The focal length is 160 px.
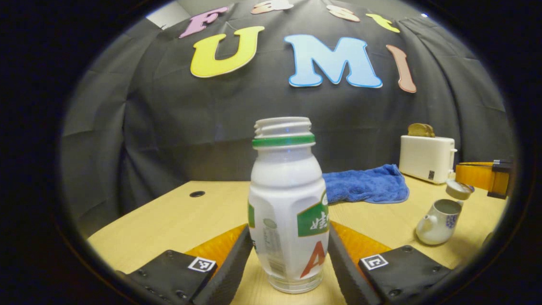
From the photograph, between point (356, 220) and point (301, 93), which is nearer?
point (356, 220)

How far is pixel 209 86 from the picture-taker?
1.392 feet

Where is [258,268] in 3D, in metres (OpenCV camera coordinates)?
(-0.019, 0.159, 0.132)

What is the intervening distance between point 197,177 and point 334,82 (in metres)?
0.573

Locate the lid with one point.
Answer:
[458,189]

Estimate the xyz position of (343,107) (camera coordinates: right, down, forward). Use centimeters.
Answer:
(21.2, -15.5, 39.5)

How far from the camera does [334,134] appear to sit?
1.346 ft

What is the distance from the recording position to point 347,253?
69mm

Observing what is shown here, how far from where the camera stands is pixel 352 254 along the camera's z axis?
67mm

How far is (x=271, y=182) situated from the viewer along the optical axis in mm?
80

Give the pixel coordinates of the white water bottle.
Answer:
(287, 208)

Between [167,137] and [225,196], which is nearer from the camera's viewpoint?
[225,196]

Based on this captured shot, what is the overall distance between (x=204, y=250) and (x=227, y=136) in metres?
0.390

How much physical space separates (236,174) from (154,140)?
1.215 ft

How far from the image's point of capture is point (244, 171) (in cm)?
46.7

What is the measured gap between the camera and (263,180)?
82mm

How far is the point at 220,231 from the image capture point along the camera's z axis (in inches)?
8.60

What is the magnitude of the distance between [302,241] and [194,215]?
0.282 m

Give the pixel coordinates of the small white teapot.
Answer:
[437, 222]

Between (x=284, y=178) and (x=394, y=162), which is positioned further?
(x=394, y=162)
